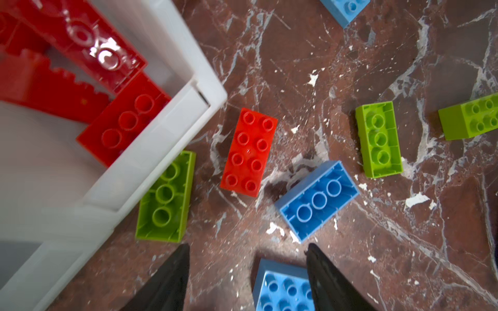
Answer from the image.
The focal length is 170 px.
Once the image is turned upside down by a half-turn rotation, is the lime brick @ [163, 213] on the left or right of the red lego @ [256, 126]?
=> right
For someone opposite the camera, to bring the lime brick @ [163, 213] closer to the blue brick @ [324, 192], should I say move it to your left or right?
=> left
Turn this picture through a full turn: is the blue brick @ [324, 192] then on the right or left of it?
=> right
